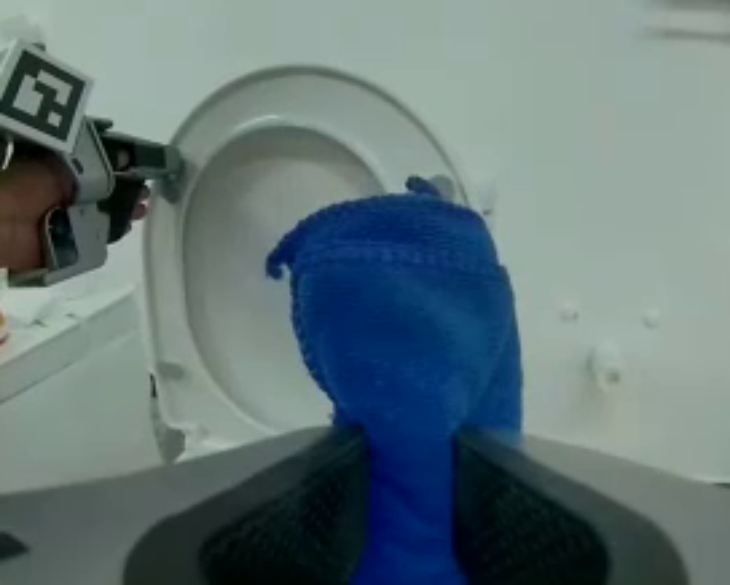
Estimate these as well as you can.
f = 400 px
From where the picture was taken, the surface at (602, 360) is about 59 centimetres away.
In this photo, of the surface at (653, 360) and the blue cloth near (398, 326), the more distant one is the surface at (653, 360).
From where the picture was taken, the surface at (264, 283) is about 38 centimetres away.
